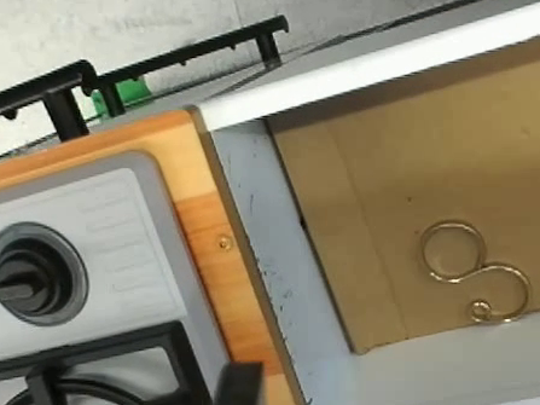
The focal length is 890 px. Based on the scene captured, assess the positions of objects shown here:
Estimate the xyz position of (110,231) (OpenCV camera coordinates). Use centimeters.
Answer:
(-7.2, 1.4, 41.5)

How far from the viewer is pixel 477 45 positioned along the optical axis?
38.2 cm

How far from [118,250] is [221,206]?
0.168 feet

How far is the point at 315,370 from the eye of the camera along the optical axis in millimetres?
468

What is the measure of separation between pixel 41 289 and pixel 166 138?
0.09m

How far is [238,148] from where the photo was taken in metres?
0.45

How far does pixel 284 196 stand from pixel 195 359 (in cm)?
11.4

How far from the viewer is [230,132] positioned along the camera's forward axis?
0.44 m

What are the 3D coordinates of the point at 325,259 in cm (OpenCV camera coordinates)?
(3.2, 3.3, 50.7)

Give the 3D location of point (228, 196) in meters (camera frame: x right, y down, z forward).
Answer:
(-0.019, -0.002, 0.426)

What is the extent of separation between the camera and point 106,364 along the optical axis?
0.43 meters

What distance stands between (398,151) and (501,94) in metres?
0.06

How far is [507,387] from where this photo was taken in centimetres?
41.8

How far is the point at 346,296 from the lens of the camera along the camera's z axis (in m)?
0.51

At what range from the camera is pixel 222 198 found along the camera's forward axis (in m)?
0.42

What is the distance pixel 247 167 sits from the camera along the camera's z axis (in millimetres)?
451

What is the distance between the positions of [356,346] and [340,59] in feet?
0.58

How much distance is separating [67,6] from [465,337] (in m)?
0.76
